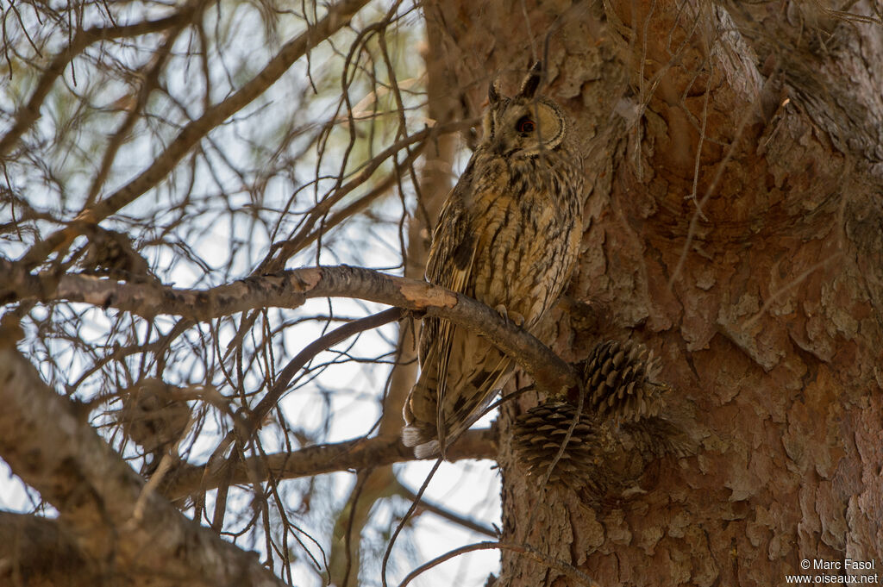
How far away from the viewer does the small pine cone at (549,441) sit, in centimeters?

The small pine cone at (549,441) has a depth from the camera of 95.4 cm.

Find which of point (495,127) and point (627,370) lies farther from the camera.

Seen from the camera, of point (495,127) and point (627,370) the further one is point (495,127).

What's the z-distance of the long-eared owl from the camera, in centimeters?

The z-distance from the camera to the long-eared owl is 108.6 cm.

